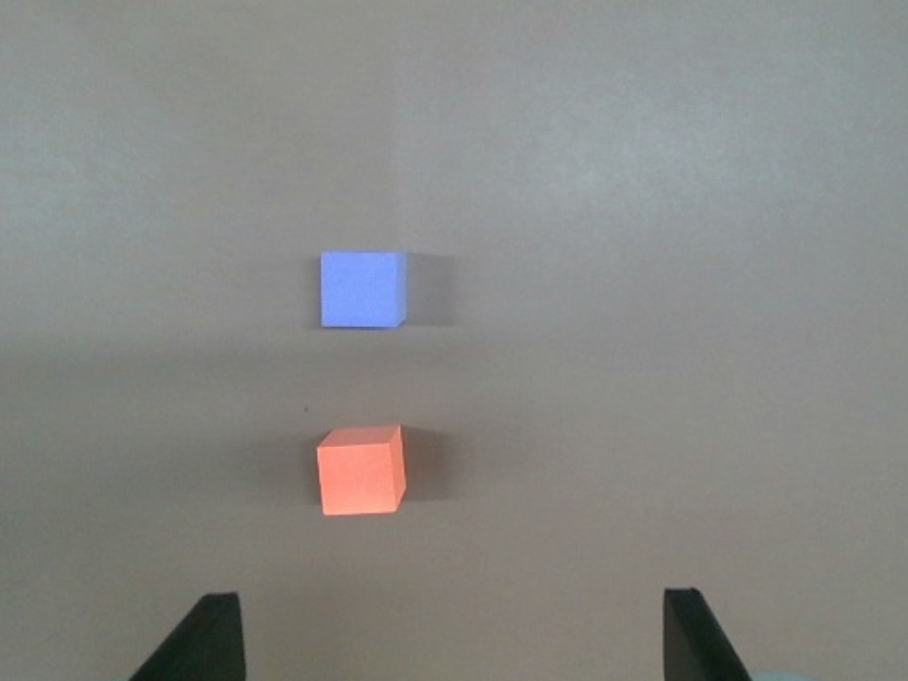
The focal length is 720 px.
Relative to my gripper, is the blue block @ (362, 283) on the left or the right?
left
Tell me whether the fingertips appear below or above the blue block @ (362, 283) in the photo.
below
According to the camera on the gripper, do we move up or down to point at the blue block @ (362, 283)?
up
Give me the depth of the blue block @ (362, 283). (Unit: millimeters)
569
